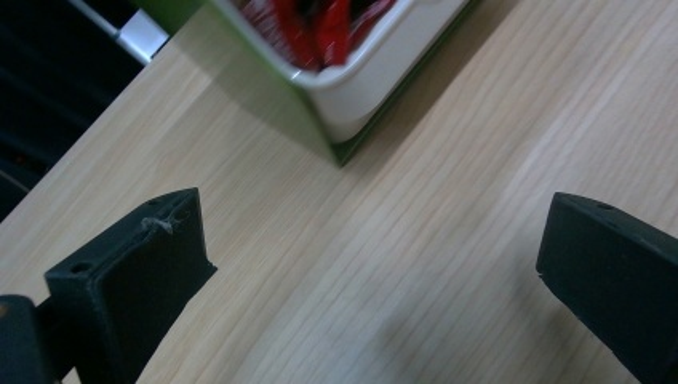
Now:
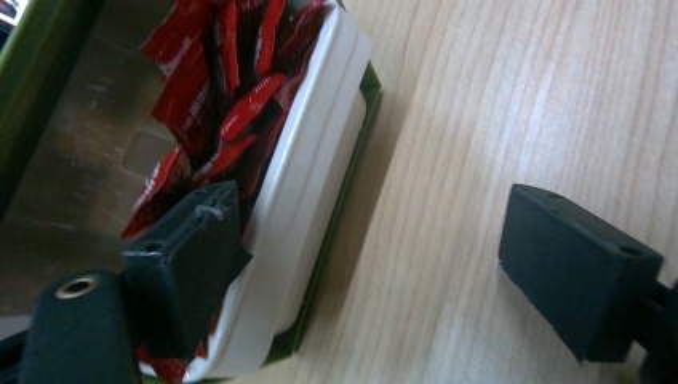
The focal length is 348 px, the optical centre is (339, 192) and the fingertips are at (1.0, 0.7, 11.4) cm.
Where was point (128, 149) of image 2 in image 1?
out of view
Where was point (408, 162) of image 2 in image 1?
[516, 31]
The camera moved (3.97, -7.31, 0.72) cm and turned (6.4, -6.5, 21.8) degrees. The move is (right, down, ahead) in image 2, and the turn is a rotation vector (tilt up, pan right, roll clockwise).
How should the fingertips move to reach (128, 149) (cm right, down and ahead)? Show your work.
Match in image 1: out of view, so can't triangulate
Depth: about 12.5 cm
Right of the camera = (x - centre x) * depth / focal length = (128 - 339) * 12.5 / 348 = -7.6 cm
Down from the camera = (y - centre y) * depth / focal length = (149 - 192) * 12.5 / 348 = -1.5 cm
From the fingertips = (right, down, depth) - fingertips = (-7.6, -1.5, 12.5) - (1.0, 0.7, 11.4) = (-8.6, -2.2, 1.1) cm
Would closing now pinch that exact spot? no
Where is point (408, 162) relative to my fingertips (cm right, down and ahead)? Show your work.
Match in image 1: (516, 31)
Lens distortion: small
Without the rotation = (516, 31) rotated by (-6.4, 6.5, -21.8) degrees = (489, 8)
Parallax in y = 8 - 162 = -154 px
Pixels from centre = 8 - 192 = -184 px
Depth = (focal length * move down - pixels from centre * move ahead) / parallax = (348 * (-7.31) - (-184) * 0.72) / (-154) = (-2543.88 - (-132.48)) / (-154) = -2411.4 / (-154) = 15.7 cm
Right of the camera = (x - centre x) * depth / focal length = (408 - 339) * 15.7 / 348 = 3.1 cm
Down from the camera = (y - centre y) * depth / focal length = (162 - 192) * 15.7 / 348 = -1.4 cm
From the fingertips = (right, down, depth) - fingertips = (3.1, -1.4, 15.7) - (1.0, 0.7, 11.4) = (2.1, -2.1, 4.3) cm
Would closing now pinch that exact spot? no
